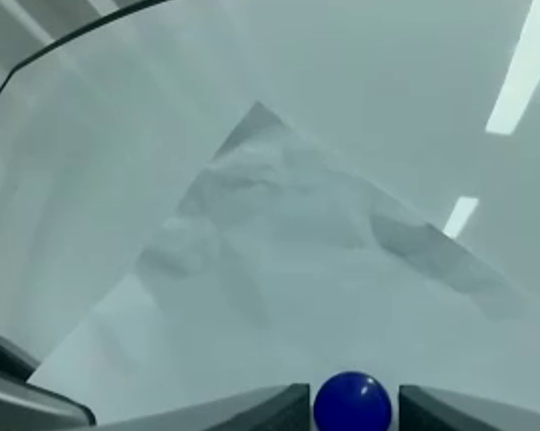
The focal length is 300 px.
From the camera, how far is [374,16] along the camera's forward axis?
183mm

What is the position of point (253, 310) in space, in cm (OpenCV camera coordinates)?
(-0.8, 4.2, 13.1)

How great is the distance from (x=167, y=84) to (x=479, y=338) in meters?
0.261

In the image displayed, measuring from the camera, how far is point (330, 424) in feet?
0.331

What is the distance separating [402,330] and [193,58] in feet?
0.801

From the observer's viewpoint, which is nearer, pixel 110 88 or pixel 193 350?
pixel 193 350

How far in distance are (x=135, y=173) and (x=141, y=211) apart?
1.27 inches

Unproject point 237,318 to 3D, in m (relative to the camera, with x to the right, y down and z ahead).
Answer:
(-0.016, 0.046, 0.133)

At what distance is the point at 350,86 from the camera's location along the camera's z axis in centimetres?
16.2

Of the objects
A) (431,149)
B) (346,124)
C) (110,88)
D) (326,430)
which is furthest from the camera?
(110,88)

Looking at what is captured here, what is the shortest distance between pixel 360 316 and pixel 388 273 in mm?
21

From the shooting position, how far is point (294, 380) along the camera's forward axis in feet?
0.369

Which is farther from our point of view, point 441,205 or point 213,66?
point 213,66

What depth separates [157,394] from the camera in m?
0.134

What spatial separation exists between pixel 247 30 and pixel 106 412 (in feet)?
0.892

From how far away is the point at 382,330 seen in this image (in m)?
0.107

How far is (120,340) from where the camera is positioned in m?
0.155

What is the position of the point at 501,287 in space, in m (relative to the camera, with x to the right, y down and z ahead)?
(0.090, 0.028, 0.093)

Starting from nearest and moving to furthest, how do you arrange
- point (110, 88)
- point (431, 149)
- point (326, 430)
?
point (326, 430), point (431, 149), point (110, 88)

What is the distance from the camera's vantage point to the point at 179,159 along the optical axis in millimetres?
189

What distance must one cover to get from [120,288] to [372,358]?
0.464 feet

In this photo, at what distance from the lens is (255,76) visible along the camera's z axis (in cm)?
19.6

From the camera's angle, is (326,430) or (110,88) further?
(110,88)
